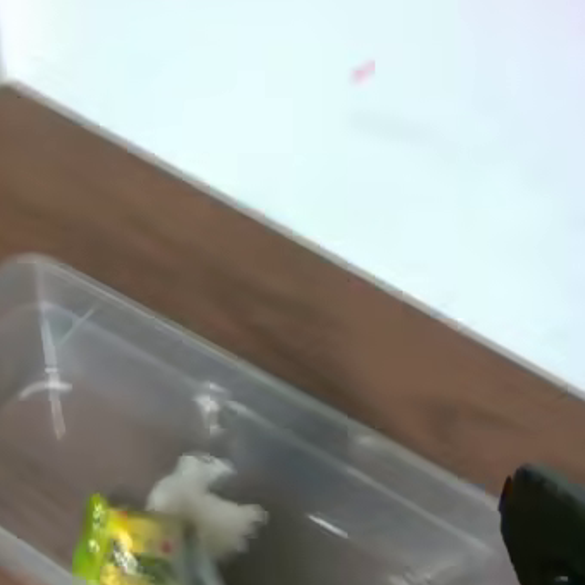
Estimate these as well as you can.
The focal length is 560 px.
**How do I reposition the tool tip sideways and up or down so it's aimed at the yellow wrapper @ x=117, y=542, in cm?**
left: 6.5 cm, down: 17.2 cm

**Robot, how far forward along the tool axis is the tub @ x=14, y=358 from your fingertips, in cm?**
approximately 21.9 cm

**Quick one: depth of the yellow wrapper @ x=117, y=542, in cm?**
approximately 29.4 cm

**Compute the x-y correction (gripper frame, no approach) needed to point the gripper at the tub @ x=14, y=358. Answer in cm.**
left: 13.9 cm, down: 11.1 cm

